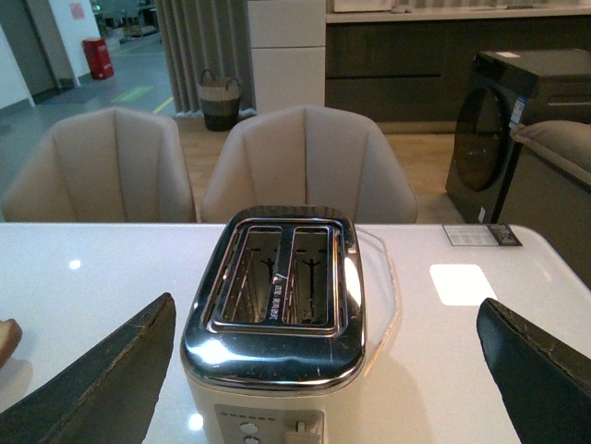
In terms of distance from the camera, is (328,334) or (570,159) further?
(570,159)

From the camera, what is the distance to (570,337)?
523 millimetres

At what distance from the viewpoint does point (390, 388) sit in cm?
45.6

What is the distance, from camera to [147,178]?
3.075 ft

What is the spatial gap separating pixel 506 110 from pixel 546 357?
75.53 inches

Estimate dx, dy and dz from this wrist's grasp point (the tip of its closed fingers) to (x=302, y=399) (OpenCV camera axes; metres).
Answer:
(-0.003, 0.103, 0.166)

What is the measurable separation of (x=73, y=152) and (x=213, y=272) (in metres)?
0.799

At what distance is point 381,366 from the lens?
18.96 inches

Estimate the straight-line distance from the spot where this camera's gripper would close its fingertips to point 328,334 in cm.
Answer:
20.4

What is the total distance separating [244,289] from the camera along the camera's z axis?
37.5cm

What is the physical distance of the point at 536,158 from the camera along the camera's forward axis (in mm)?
1457

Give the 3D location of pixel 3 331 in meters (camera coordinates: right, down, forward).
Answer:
(-0.369, 0.133, 0.460)

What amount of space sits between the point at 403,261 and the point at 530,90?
130.8 cm

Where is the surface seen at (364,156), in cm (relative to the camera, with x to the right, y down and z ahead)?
(16.6, -16.7, 88.9)

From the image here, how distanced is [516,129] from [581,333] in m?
1.295

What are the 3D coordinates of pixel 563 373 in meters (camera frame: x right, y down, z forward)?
(0.053, 0.029, 0.072)

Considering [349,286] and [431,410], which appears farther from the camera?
[431,410]

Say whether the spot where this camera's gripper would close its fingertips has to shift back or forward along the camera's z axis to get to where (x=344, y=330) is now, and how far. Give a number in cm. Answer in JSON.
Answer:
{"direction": "forward", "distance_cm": 19.6}

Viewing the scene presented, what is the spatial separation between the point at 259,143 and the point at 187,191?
206mm

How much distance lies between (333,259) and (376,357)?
7.85 inches

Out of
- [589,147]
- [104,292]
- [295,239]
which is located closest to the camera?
[295,239]

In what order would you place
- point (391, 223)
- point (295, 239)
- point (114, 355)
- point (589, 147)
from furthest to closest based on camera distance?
point (589, 147) → point (391, 223) → point (295, 239) → point (114, 355)

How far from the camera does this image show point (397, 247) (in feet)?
2.295

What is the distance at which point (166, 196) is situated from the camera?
905mm

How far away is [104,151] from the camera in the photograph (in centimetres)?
95.2

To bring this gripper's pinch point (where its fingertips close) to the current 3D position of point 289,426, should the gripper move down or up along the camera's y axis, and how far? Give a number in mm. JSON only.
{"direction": "down", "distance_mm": 134}

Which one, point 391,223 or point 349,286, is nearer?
point 349,286
